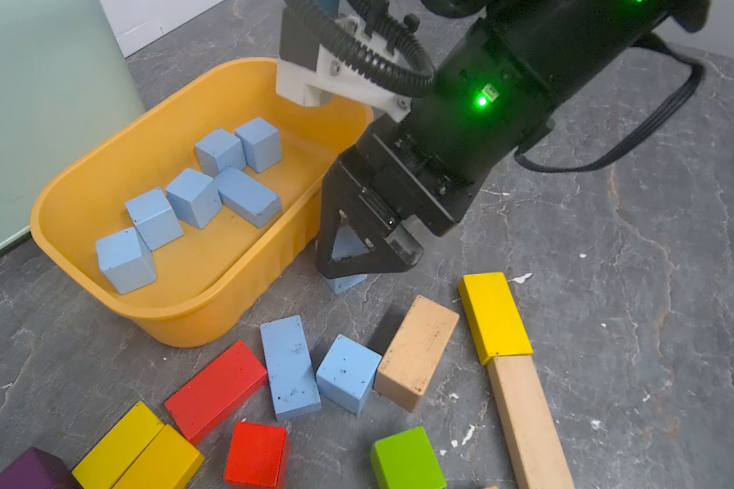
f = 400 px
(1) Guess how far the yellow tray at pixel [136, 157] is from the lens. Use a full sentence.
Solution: Measured from the camera, the yellow tray at pixel [136, 157] is 32.4 cm away.
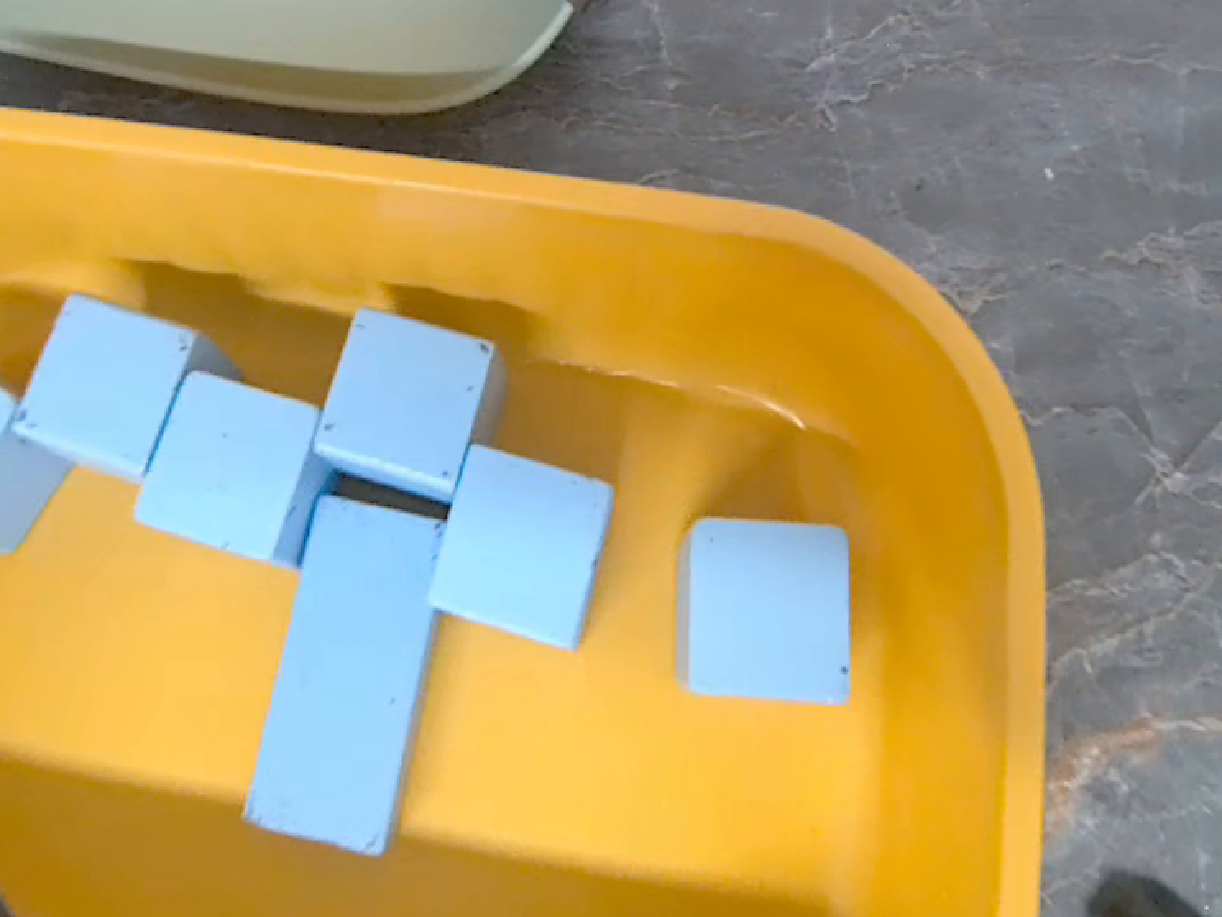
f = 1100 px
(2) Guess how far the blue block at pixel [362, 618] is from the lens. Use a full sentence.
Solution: Measured from the camera, the blue block at pixel [362, 618] is 22.3 cm away.
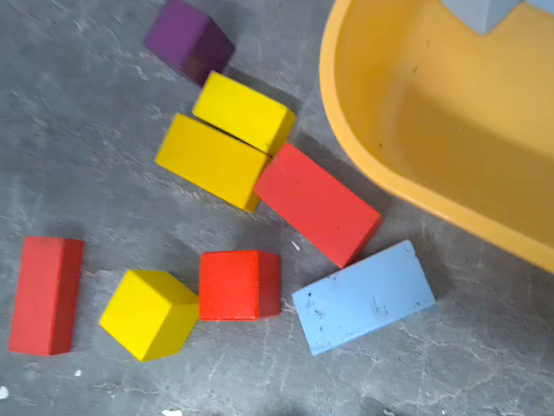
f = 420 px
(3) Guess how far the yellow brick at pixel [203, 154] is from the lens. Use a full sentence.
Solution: Measured from the camera, the yellow brick at pixel [203, 154] is 21.7 cm away.
